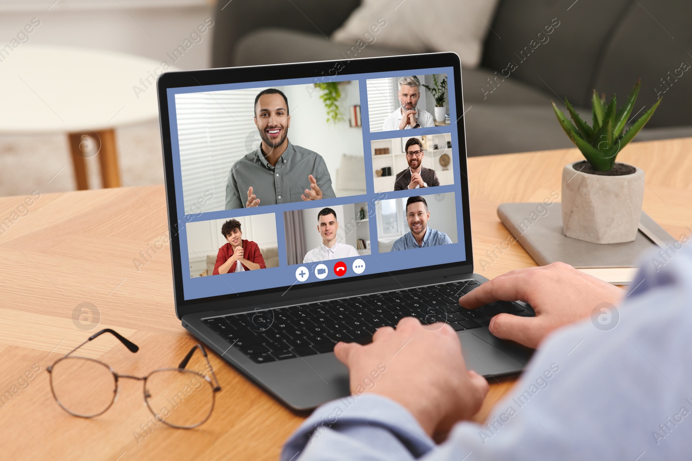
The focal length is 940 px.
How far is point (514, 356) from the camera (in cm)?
74.5
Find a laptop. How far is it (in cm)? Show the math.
Position in the image: (320, 215)
Edge pixels: (209, 69), (486, 376)
Apparent span = sqrt((486 - 209)^2 + (376 - 69)^2) = 413 px
Actual span: about 36.5 cm
Distance = focal length * actual span / apparent span = 940 * 36.5 / 413 = 83.1 cm
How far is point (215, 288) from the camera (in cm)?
82.1
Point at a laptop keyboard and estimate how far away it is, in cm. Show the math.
Position in the image: (349, 321)
Edge pixels: (216, 332), (529, 310)
Apparent span = sqrt((529 - 216)^2 + (332 - 310)^2) = 314 px
Actual span: about 26.3 cm
Distance = focal length * actual span / apparent span = 940 * 26.3 / 314 = 78.7 cm
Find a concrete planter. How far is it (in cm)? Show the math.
Position in the image: (601, 205)
Edge pixels: (562, 201), (641, 210)
Apparent span = sqrt((641 - 562)^2 + (210 - 201)^2) = 80 px
Actual span: about 8.0 cm
Distance = focal length * actual span / apparent span = 940 * 8.0 / 80 = 94.0 cm
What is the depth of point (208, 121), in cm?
81.9
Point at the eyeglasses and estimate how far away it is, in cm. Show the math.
Position in the image: (158, 388)
Edge pixels: (50, 378), (215, 397)
Apparent span = sqrt((215 - 50)^2 + (397 - 378)^2) = 166 px
Actual span: about 12.6 cm
Distance = focal length * actual span / apparent span = 940 * 12.6 / 166 = 71.3 cm
